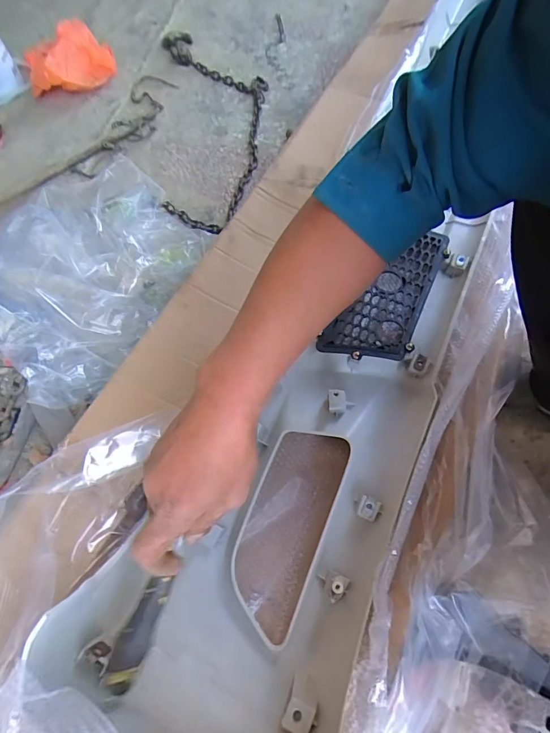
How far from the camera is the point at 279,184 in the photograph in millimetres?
648

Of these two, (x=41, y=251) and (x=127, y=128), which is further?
(x=127, y=128)

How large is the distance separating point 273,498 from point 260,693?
8.03 inches

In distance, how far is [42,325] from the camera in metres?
0.67

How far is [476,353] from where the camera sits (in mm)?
516

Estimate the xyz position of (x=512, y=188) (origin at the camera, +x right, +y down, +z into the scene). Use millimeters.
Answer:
(163, -123, 274)

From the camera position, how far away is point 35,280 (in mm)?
716

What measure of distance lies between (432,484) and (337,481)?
0.12 m

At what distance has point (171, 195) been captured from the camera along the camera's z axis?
823 mm

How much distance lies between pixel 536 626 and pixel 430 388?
334 millimetres

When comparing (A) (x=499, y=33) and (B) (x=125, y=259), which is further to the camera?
(B) (x=125, y=259)

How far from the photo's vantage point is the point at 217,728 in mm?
361

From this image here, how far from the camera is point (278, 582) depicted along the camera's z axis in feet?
1.54

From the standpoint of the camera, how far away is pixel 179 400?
1.641 ft

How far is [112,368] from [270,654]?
45.9cm

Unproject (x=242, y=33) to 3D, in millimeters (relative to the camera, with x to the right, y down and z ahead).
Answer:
(-86, -885, 1056)

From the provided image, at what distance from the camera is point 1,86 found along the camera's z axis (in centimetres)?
101.6

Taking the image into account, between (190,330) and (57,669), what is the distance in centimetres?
38.2

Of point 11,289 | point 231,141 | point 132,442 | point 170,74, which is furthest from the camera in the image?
point 170,74

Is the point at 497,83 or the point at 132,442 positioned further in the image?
the point at 132,442

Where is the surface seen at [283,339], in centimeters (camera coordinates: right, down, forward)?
(0.7, -2.2, 32.5)

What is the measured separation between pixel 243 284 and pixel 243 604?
0.42 m

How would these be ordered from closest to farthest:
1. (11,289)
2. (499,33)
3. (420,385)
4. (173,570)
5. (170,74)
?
(499,33), (173,570), (420,385), (11,289), (170,74)
